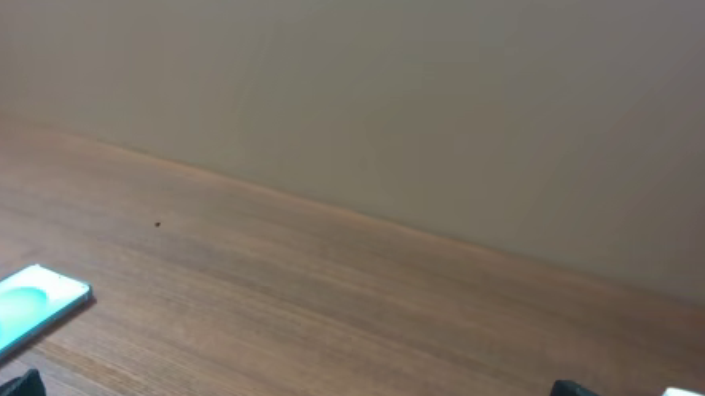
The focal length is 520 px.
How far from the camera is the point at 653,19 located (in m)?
0.513

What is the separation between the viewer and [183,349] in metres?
0.368

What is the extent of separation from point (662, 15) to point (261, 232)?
17.28 inches

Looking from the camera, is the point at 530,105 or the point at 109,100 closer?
the point at 530,105

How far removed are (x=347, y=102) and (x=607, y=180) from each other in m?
0.291

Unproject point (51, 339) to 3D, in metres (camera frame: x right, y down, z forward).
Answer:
(-0.217, 0.102, 0.347)

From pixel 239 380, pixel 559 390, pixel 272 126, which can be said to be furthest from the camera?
pixel 272 126

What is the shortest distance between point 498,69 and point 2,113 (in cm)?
74.9

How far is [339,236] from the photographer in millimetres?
588

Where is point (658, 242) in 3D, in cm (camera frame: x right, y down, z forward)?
(31.8, 4.7, 57.5)

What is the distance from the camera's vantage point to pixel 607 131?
0.554 m

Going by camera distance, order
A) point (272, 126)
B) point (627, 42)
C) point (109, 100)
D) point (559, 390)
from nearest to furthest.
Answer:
1. point (559, 390)
2. point (627, 42)
3. point (272, 126)
4. point (109, 100)

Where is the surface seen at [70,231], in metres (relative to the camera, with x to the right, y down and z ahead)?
(-0.283, 0.033, 0.490)

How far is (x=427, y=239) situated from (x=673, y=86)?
28.2 centimetres

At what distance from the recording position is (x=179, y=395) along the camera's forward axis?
325 millimetres

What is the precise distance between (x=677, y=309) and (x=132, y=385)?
0.538 m

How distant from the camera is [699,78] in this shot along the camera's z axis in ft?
1.702

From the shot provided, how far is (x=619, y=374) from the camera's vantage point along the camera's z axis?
0.443 meters

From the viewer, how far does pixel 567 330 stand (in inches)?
19.38

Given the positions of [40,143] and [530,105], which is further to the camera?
[40,143]

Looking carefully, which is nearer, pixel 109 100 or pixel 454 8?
pixel 454 8

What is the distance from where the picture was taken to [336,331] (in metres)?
0.423

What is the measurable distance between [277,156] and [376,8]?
21.6 cm
